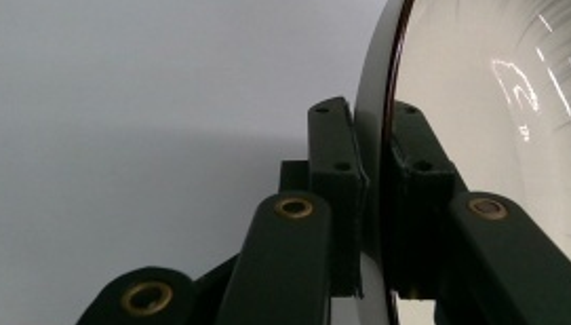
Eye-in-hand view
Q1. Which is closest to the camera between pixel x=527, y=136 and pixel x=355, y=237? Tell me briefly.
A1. Going with pixel x=355, y=237.

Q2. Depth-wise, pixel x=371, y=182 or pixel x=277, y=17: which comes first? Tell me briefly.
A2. I'd say pixel x=371, y=182.

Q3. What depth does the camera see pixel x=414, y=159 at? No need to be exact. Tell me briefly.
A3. Approximately 3 in.

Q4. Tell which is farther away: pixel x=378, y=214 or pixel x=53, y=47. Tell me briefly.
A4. Probably pixel x=53, y=47.

